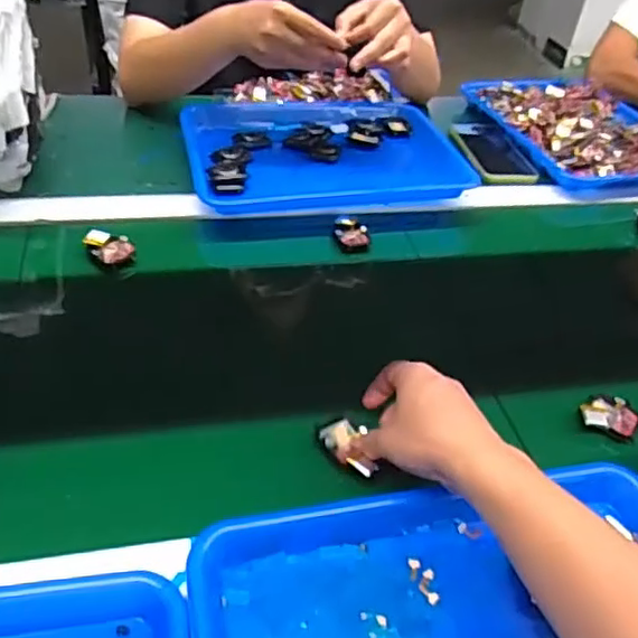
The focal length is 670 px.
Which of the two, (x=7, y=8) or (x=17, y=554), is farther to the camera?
(x=7, y=8)

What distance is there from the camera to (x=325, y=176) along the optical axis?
2.629 ft

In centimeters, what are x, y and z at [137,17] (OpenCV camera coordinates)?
(-23.9, -39.6, 87.9)

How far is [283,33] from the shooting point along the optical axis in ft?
2.33

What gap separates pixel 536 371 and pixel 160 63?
937 mm

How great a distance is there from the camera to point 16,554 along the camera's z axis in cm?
49.5

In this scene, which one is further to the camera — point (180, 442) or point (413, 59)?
point (413, 59)

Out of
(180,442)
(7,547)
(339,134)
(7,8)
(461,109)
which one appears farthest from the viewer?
(461,109)

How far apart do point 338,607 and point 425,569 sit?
0.07 metres

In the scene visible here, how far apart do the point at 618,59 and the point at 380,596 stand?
39.45 inches

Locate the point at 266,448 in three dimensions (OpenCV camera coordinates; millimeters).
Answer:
(-44, 109, 565)

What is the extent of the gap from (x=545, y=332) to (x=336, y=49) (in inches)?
32.05

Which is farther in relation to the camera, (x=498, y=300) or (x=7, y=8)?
(x=498, y=300)

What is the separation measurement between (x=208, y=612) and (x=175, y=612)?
2.1 cm

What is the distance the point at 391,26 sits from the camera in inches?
29.28

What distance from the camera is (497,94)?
3.275 ft

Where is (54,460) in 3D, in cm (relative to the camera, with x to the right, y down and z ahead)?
(-20.4, 10.9, 51.7)

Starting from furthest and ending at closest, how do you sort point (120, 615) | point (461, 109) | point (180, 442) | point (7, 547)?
1. point (461, 109)
2. point (180, 442)
3. point (7, 547)
4. point (120, 615)

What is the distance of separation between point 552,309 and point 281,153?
752mm

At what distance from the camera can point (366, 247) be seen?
2.402 ft

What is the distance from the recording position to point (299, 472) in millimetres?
558

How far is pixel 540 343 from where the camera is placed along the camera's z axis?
1352 millimetres

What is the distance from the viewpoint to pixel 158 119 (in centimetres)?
92.5
